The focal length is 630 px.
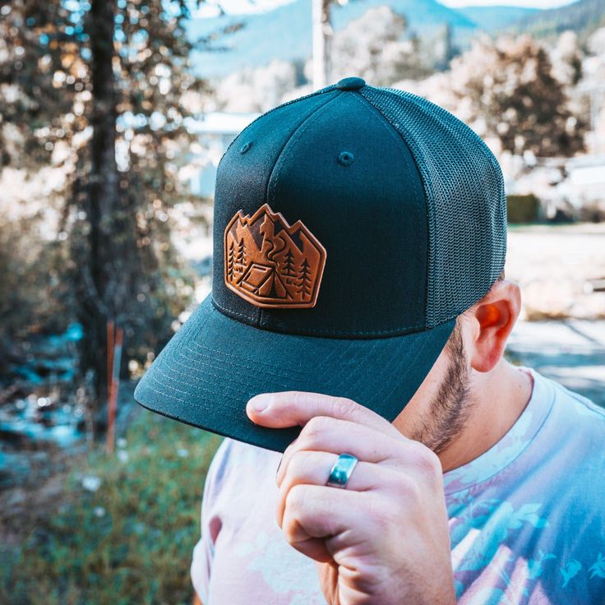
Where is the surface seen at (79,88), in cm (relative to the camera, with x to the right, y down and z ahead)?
(-186, -178, 524)

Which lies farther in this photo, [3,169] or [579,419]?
[3,169]

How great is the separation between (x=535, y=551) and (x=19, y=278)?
6967 mm

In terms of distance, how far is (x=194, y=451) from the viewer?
4672 mm

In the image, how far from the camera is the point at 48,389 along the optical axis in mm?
6328

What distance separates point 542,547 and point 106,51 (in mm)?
5086

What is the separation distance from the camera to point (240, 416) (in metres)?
1.10

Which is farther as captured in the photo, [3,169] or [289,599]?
[3,169]

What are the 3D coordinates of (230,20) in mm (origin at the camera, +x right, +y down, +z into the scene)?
(-577, -2264, 5043)

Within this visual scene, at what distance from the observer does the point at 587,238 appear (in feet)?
70.5

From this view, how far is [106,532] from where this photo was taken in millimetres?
3615

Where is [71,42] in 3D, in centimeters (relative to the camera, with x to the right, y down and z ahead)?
(-184, -207, 501)

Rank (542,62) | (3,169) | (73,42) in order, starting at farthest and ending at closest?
(542,62) → (3,169) → (73,42)

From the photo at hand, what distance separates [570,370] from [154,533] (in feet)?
16.9

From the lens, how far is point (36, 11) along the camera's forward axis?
4.91 metres

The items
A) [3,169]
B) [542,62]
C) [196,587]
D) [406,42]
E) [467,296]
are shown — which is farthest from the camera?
[406,42]

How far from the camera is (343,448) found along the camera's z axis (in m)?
0.87

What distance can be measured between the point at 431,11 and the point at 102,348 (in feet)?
220

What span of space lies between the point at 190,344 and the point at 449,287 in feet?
1.72

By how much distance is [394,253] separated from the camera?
1092 millimetres

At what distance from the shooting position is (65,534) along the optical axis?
3.62 meters

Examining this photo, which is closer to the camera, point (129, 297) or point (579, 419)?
point (579, 419)

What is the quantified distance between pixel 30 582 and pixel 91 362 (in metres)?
2.52
